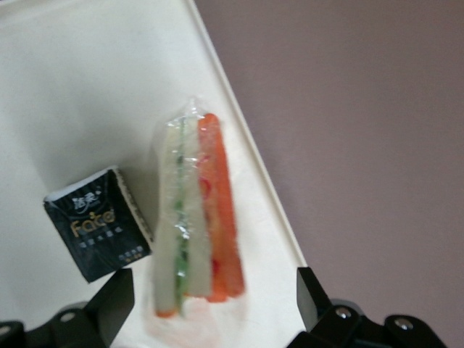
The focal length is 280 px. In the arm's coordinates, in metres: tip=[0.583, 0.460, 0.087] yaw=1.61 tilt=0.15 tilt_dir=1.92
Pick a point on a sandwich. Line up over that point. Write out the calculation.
Sandwich: at (196, 218)
Where the gripper would land: (213, 246)
Gap right in the picture ≈ -0.011 m
Gap up in the picture ≈ 0.020 m
Picture right, in the arm's axes = (cos(yaw), sin(yaw)) = (cos(1.61), sin(1.61)) = (-0.039, 0.999)
Picture up, in the arm's axes = (-sin(yaw), cos(yaw)) = (-0.999, -0.039)
Move = gap right × picture right + gap up × picture up = -0.011 × (-0.039, 0.999) + 0.020 × (-0.999, -0.039) = (-0.020, -0.012) m
New position = tip + move = (0.583, 0.460) + (-0.020, -0.012) = (0.563, 0.448) m
Distance to move = √((-0.020)² + (-0.012)²) = 0.023 m
Lined up already (within 0.02 m)? 0.023 ≥ 0.02, so no
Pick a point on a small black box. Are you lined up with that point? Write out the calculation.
Small black box: at (98, 224)
Where the gripper would land: (213, 246)
Gap right in the picture ≈ -0.081 m
Gap up in the picture ≈ 0.015 m
Picture right, in the arm's axes = (cos(yaw), sin(yaw)) = (cos(1.61), sin(1.61)) = (-0.039, 0.999)
Picture up, in the arm's axes = (-sin(yaw), cos(yaw)) = (-0.999, -0.039)
Move = gap right × picture right + gap up × picture up = -0.081 × (-0.039, 0.999) + 0.015 × (-0.999, -0.039) = (-0.012, -0.082) m
New position = tip + move = (0.583, 0.460) + (-0.012, -0.082) = (0.571, 0.378) m
Distance to move = √((-0.012)² + (-0.082)²) = 0.083 m
Lined up (within 0.02 m)? 0.083 ≥ 0.02, so no
